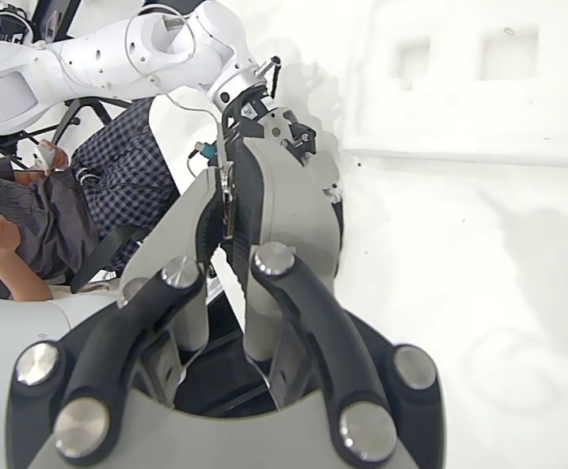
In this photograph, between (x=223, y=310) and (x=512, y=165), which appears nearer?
(x=512, y=165)

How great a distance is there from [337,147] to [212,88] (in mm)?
180

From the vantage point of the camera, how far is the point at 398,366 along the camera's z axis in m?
0.077

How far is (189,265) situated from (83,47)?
0.473 meters

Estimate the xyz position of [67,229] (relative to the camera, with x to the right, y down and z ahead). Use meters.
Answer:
(-0.535, -0.008, 0.892)

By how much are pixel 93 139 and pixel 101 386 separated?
1047 millimetres

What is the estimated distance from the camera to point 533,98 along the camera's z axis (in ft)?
1.099

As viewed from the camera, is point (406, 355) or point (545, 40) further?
point (545, 40)

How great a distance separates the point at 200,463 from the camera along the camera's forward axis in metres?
0.062

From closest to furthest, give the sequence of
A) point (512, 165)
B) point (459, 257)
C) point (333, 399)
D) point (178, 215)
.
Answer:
point (333, 399) → point (178, 215) → point (512, 165) → point (459, 257)

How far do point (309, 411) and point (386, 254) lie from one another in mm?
404

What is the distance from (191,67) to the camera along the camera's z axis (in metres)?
0.433

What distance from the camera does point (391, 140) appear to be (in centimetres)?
41.9

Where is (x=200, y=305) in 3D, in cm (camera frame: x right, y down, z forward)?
(-1.9, 1.6, 8.8)

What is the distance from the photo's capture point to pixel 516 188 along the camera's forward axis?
37.4cm

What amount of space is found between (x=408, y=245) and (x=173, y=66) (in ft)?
1.140

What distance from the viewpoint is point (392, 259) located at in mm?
452

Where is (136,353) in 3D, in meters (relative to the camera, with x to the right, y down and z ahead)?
(-0.029, 0.023, 0.074)

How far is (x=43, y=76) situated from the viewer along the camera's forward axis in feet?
1.429

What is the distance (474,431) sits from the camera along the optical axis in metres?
0.401

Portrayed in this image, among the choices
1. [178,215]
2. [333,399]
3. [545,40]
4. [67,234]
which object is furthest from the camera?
[67,234]

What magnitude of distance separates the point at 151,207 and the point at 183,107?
296mm
